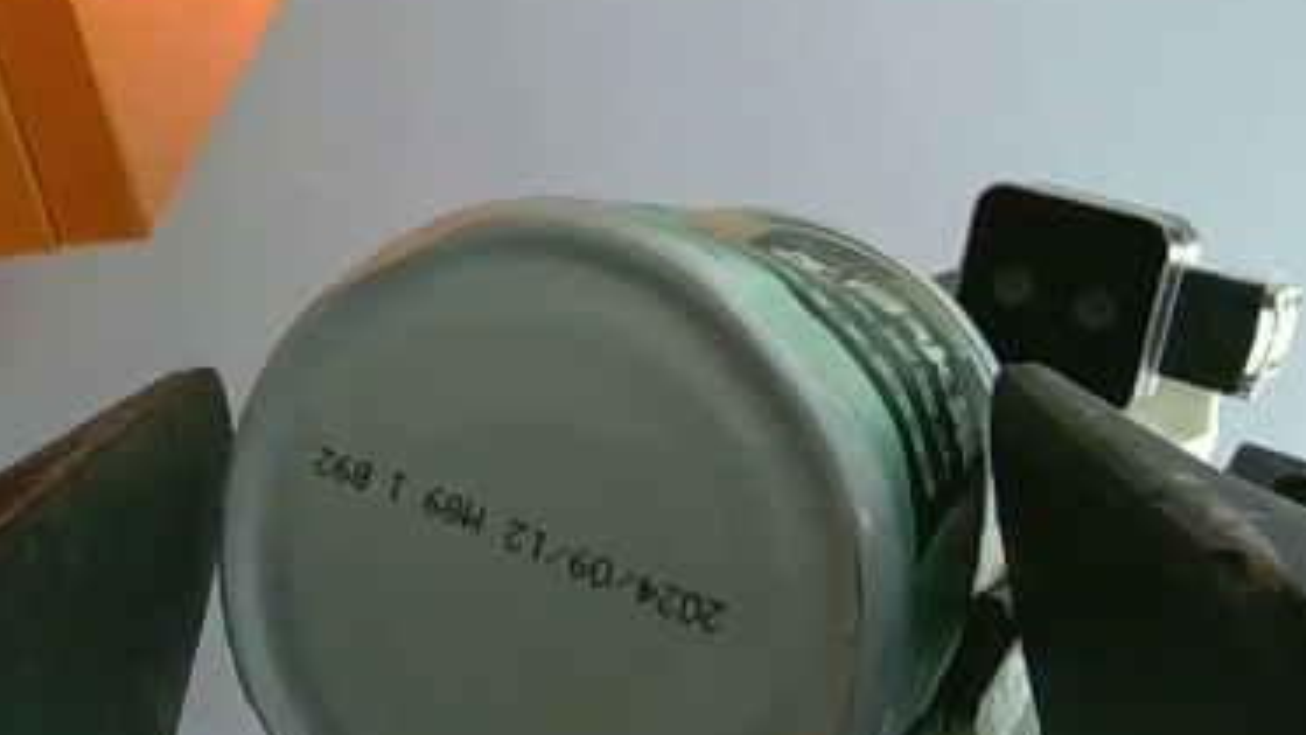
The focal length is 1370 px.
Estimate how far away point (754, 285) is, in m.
0.12
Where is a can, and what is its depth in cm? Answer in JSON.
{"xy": [614, 488], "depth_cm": 11.3}
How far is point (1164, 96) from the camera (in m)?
0.79
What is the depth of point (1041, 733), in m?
0.13
